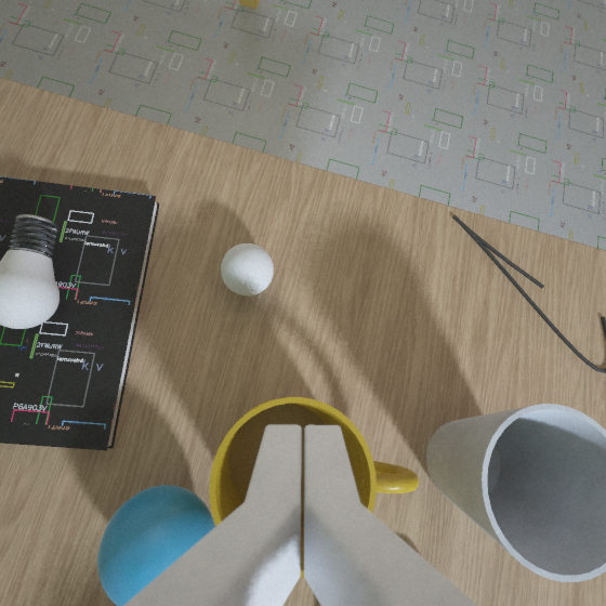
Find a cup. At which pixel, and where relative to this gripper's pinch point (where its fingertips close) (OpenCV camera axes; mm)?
(530, 485), offset (156, 81, 160)

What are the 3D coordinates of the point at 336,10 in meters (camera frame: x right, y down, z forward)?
(0.113, -1.003, 1.354)

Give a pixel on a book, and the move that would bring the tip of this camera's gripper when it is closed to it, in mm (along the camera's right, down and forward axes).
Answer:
(90, 321), offset (-154, -30, 175)

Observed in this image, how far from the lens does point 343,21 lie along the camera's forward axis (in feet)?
4.416

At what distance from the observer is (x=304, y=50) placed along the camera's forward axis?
4.261ft

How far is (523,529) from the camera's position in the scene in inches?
9.66

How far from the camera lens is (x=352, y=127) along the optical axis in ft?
4.090

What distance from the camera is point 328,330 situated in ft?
1.040

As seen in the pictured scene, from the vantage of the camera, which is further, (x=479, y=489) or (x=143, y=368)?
(x=143, y=368)

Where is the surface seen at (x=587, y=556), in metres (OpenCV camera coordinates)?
(0.150, 0.134, 0.208)

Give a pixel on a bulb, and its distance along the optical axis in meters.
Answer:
(28,274), 0.253 meters

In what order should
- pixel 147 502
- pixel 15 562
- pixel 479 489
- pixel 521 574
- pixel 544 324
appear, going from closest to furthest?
1. pixel 479 489
2. pixel 147 502
3. pixel 15 562
4. pixel 521 574
5. pixel 544 324

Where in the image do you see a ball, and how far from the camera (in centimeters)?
[149,538], 21.3 centimeters

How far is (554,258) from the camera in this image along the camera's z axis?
356mm

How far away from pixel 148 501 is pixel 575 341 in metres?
0.350

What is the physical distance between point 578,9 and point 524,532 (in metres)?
1.973

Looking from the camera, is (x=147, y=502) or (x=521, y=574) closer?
(x=147, y=502)

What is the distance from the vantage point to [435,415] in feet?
1.017

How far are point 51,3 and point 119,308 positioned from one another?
1483 mm

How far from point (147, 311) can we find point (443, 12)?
64.35 inches

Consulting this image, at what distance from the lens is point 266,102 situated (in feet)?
4.050
